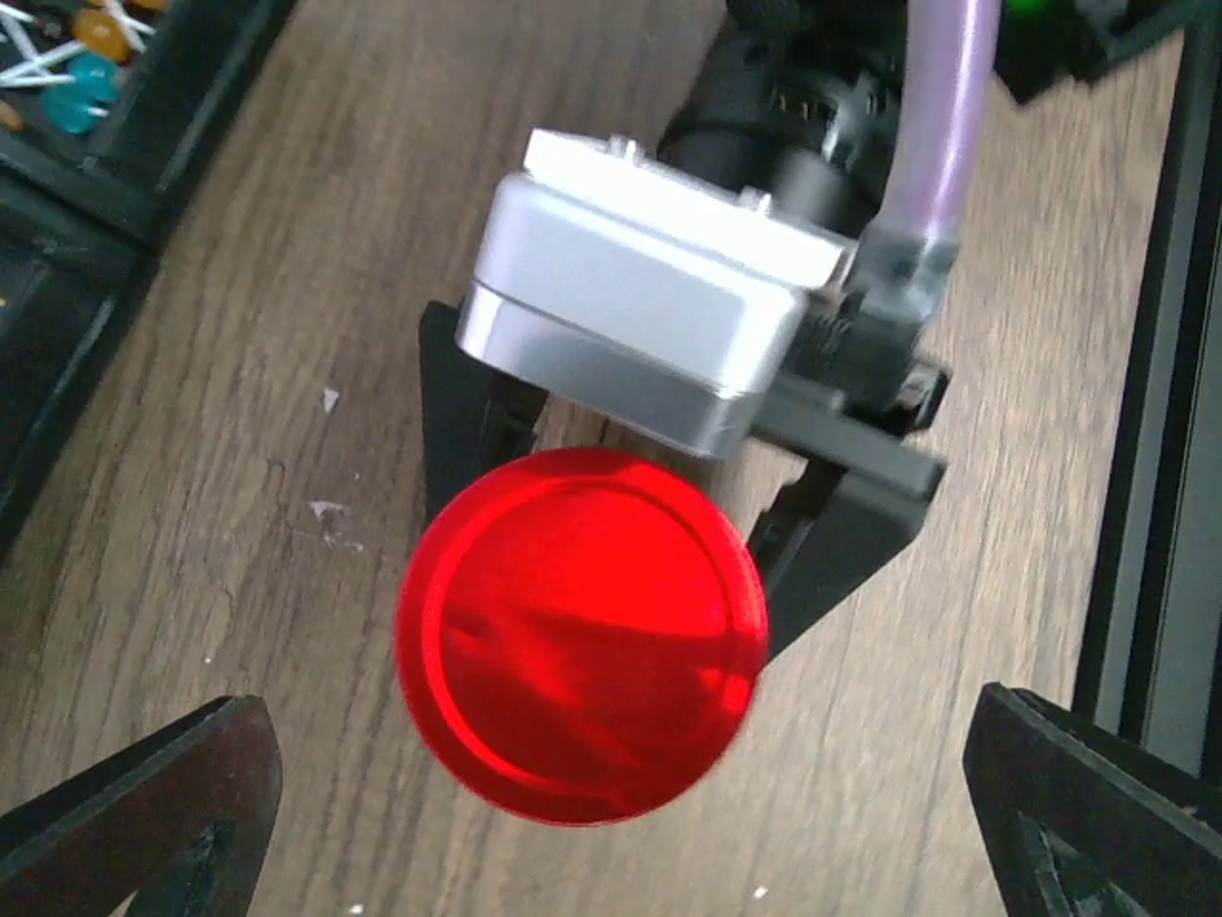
* **the red lid seen at (583, 635) camera distance:** 12.5 cm
* **the red lid seen at (583, 635) width, estimated:** 6.2 cm
